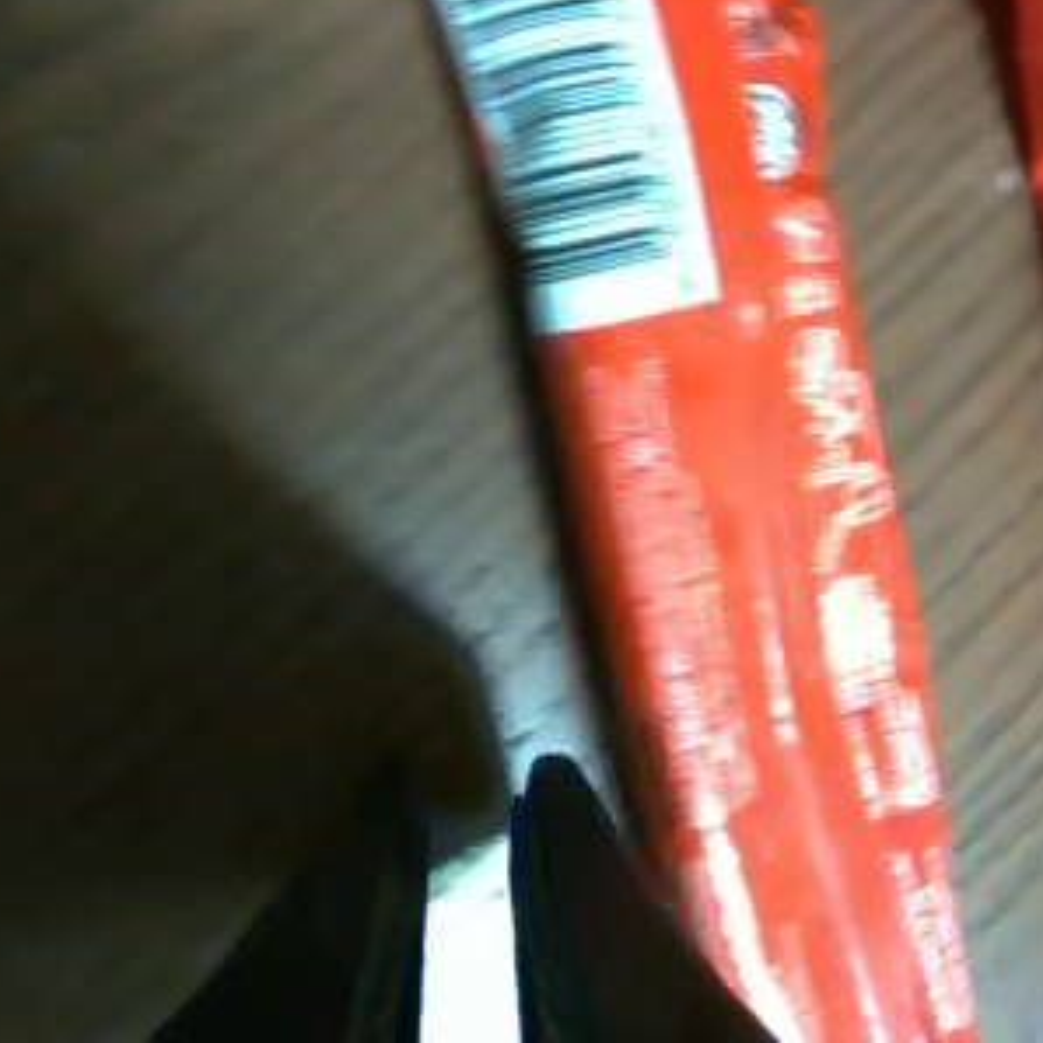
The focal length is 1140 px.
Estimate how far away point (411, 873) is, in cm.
9.0
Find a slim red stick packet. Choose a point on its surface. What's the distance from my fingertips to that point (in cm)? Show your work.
Where the fingertips would meet: pixel (445, 817), depth ≈ 9.5 cm
Slim red stick packet: pixel (631, 26), depth ≈ 9.0 cm
Ahead = object depth − fingertip depth = 9.0 − 9.5 = -0.5 cm
Right of the fingertips ≈ 1.5 cm
Down from the fingertips ≈ -6.5 cm
Straight-line distance = √(ahead² + right² + down²) = √((-0.5)² + 1.5² + (-6.5)²) = 6.7 cm
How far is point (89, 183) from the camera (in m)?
0.085
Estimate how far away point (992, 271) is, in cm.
11.4
